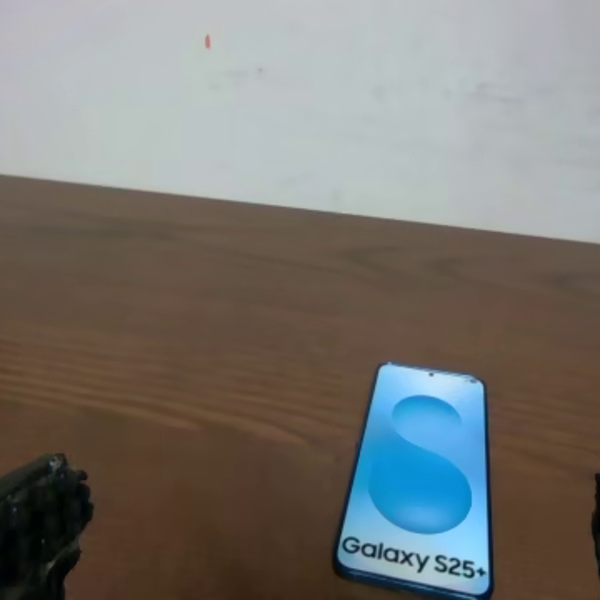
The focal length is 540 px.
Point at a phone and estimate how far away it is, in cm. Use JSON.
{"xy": [424, 475], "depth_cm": 29.7}
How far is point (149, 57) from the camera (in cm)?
55.2
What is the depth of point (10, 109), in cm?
59.5
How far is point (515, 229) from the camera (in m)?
0.603
